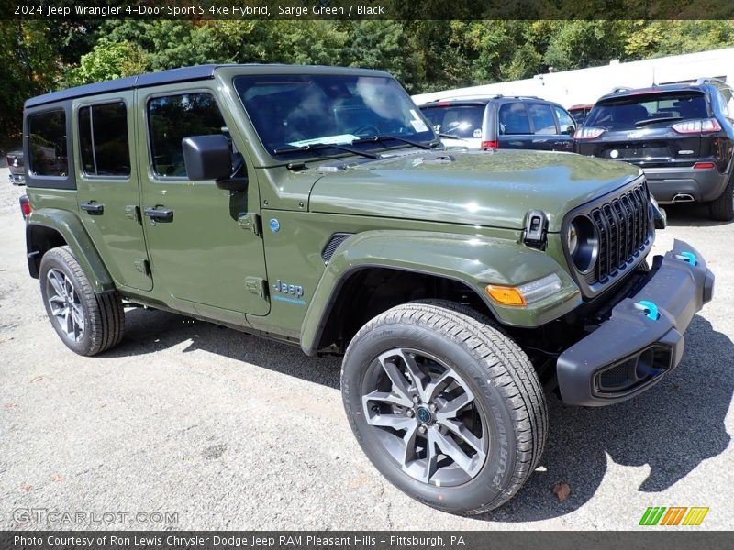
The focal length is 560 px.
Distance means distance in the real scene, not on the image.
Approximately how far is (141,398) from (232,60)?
23658 millimetres

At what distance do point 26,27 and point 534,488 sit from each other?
2666 cm

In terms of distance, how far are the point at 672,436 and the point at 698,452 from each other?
0.48 ft

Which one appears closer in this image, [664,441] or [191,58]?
[664,441]

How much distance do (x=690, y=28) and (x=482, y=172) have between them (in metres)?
43.0

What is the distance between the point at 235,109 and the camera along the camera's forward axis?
3020 mm

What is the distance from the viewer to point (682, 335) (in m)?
2.47

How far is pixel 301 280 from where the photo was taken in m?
2.89

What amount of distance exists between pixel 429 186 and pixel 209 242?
4.64 ft

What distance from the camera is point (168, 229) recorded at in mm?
3461

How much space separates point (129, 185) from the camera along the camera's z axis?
3.67m

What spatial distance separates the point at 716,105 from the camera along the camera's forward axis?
7039mm

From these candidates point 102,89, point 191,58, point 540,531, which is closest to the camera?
point 540,531

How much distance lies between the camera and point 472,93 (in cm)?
2081

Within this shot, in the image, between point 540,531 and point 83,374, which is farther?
point 83,374

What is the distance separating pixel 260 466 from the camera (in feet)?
9.55

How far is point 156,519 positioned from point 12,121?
81.9 feet

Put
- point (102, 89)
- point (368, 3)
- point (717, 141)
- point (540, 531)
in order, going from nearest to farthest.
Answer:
point (540, 531)
point (102, 89)
point (717, 141)
point (368, 3)

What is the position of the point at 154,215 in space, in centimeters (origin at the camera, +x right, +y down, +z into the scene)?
(-132, -37, 349)

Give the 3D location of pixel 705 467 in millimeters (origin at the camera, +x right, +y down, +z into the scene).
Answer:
(1579, 902, 2627)

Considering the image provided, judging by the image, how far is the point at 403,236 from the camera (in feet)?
8.02

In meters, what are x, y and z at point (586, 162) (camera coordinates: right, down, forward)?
(1.18, -0.61, 3.03)

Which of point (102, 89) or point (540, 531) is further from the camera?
point (102, 89)
